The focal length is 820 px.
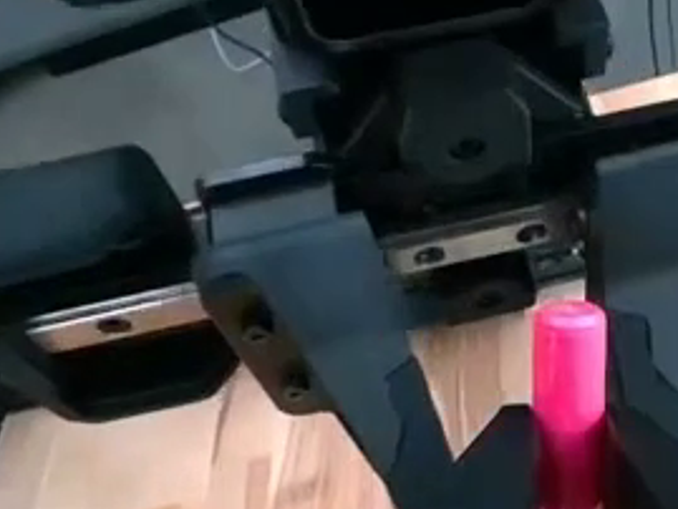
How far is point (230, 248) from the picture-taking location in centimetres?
14.1

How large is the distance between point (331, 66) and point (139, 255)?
47 millimetres

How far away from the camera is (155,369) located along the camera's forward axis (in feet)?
0.594

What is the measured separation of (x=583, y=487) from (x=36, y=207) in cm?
10.0

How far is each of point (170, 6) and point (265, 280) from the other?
32.96 inches

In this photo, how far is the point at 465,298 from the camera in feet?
0.542

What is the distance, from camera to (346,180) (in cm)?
14.9

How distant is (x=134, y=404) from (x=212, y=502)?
38.2cm

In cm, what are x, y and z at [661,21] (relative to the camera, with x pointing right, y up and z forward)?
(83.6, 61.0, 203.8)

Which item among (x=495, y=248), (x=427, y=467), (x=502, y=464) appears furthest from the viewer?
(x=495, y=248)

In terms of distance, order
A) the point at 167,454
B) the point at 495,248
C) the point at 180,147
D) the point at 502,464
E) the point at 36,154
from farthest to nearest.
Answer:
the point at 36,154 → the point at 180,147 → the point at 167,454 → the point at 495,248 → the point at 502,464

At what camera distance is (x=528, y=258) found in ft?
0.528

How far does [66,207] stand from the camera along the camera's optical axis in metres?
0.147

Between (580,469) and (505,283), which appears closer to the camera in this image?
(580,469)

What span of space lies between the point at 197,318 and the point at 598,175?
0.080 meters

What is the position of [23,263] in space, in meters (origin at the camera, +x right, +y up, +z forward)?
(-0.049, -0.002, 0.143)

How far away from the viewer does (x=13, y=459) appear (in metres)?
0.639

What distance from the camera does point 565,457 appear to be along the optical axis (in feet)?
0.318

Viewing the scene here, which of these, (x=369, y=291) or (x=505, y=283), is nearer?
(x=369, y=291)

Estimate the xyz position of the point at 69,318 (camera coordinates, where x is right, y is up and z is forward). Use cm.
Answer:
(-4.7, -1.2, 15.9)

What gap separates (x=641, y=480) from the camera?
0.077 metres

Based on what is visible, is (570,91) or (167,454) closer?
(570,91)

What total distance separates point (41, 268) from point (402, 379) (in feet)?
0.201
